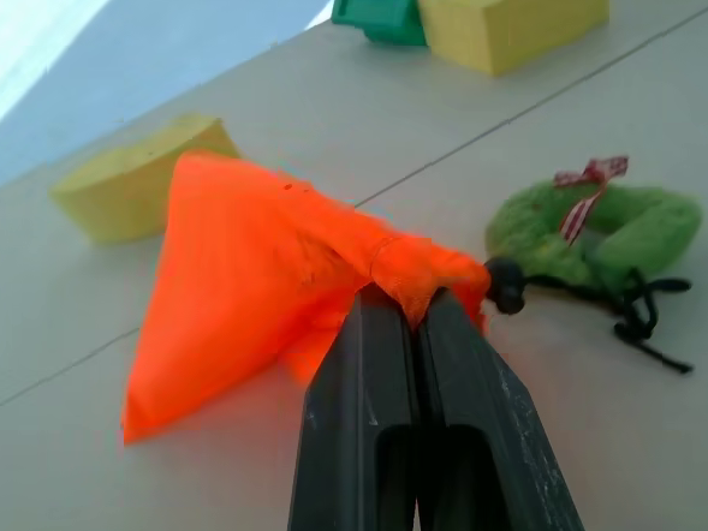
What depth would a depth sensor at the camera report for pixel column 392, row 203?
25.4 centimeters
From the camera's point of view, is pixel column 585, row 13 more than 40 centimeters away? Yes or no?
no
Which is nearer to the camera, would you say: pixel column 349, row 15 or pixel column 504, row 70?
pixel column 504, row 70
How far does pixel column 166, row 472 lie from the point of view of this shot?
17.9 centimeters
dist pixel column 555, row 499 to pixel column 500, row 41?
32.1 centimeters
